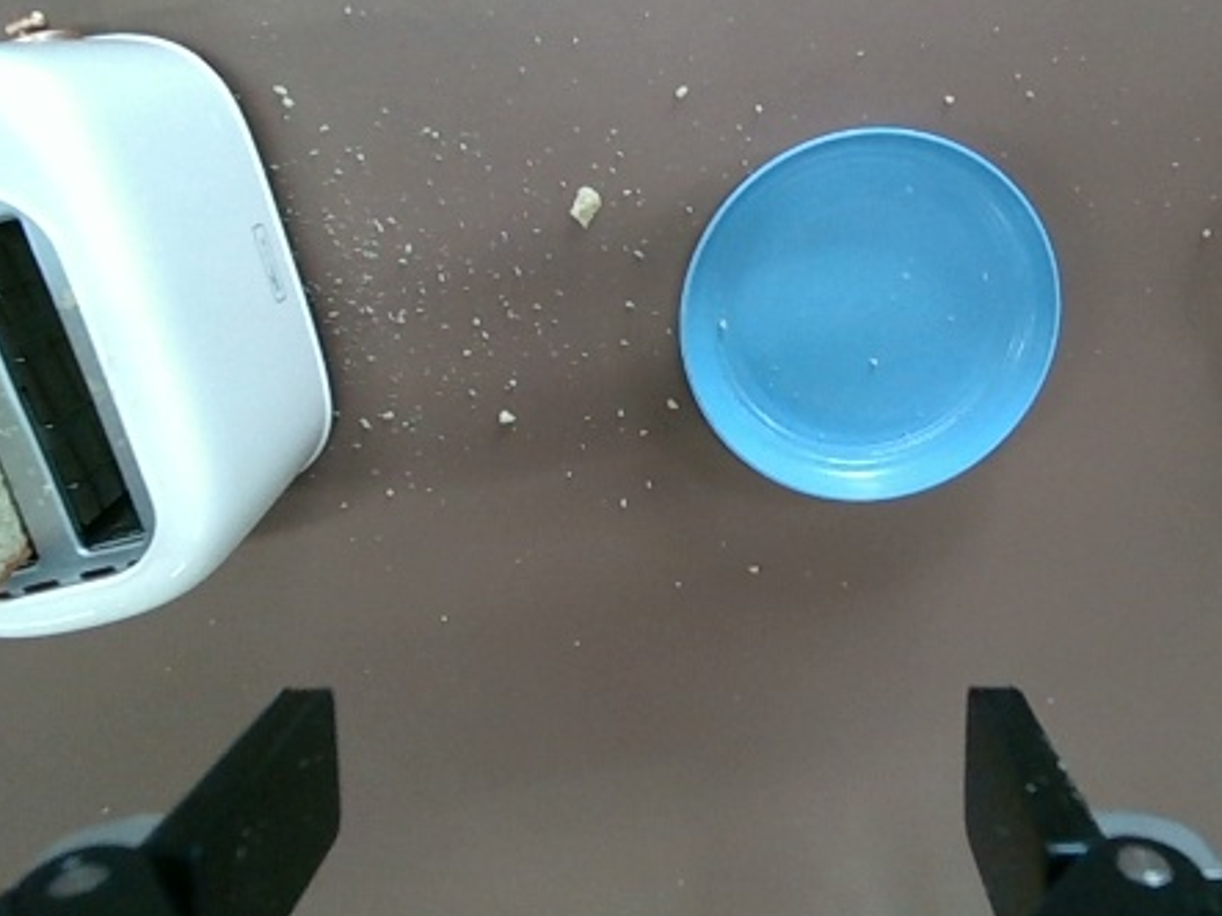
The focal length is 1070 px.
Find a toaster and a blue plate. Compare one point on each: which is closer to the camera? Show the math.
Toaster: at (67, 186), depth ~ 37.2 cm
Blue plate: at (870, 288), depth ~ 56.3 cm
Compare the depths: 37.2 < 56.3
Closer: toaster
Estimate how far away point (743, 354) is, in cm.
56.5
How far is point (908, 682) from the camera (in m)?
0.631
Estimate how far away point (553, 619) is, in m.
0.604
